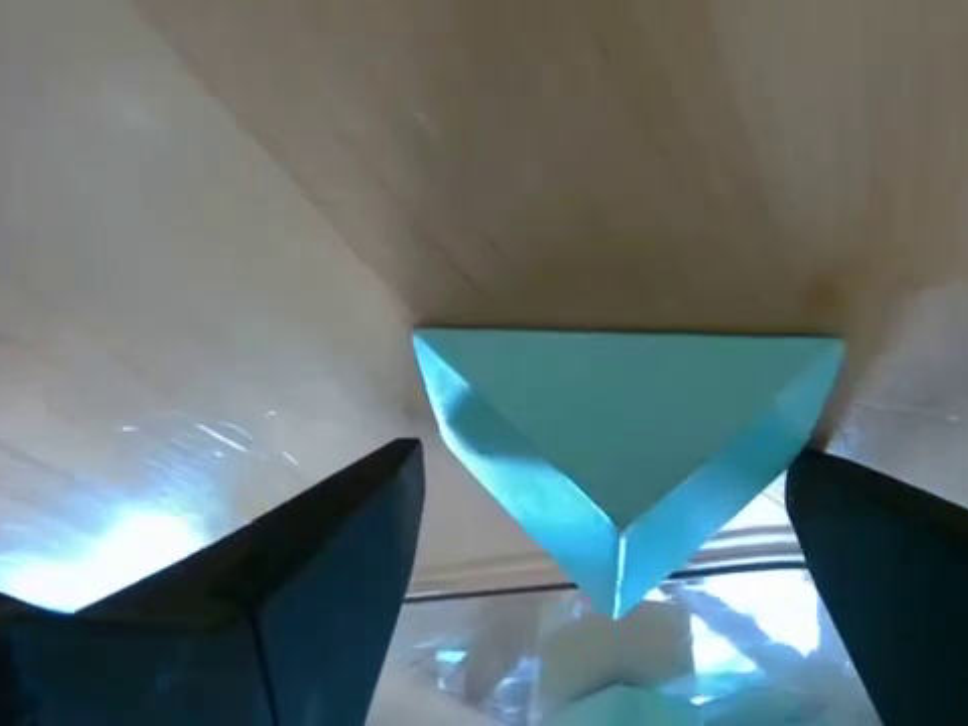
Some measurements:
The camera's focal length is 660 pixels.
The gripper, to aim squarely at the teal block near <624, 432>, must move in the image up.
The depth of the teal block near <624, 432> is 3.3 inches.
